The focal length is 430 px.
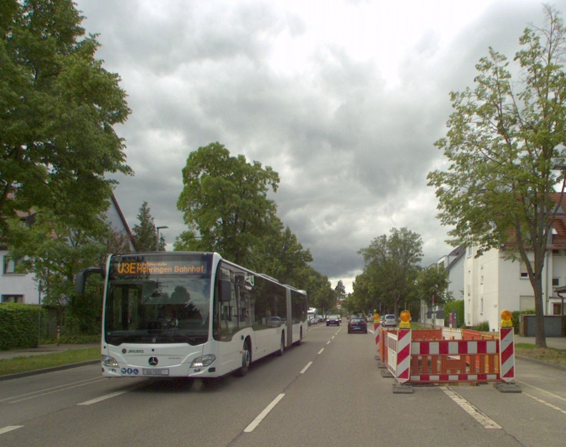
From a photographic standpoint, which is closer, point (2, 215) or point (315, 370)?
point (315, 370)

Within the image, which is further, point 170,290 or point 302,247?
point 302,247

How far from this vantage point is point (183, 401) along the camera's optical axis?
7924 mm

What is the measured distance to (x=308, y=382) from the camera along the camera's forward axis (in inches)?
389

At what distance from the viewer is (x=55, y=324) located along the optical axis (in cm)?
2478

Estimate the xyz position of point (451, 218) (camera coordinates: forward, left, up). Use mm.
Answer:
(16236, -6467, 205)

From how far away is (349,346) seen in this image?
2147 cm

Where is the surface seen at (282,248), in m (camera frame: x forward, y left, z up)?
(52.12, -0.18, -3.03)

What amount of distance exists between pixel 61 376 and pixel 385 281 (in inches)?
2357

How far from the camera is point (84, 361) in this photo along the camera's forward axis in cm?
1494

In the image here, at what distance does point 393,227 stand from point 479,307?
32.3 m

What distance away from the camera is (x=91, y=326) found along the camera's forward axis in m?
23.3

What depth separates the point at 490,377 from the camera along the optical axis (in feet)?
27.2

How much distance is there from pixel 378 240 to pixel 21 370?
193ft

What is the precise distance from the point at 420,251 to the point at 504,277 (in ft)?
115

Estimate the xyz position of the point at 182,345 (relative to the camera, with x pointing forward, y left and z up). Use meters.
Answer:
(9.43, 2.16, -2.64)

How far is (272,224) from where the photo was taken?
34.8 m

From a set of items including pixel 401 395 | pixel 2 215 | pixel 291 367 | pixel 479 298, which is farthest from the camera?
pixel 479 298

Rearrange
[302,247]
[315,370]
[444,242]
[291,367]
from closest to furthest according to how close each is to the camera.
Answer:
[315,370]
[291,367]
[444,242]
[302,247]

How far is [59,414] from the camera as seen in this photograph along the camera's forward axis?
7118 mm

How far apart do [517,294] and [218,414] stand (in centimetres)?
3176

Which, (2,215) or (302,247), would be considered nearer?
(2,215)

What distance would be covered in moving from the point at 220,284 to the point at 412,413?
507cm
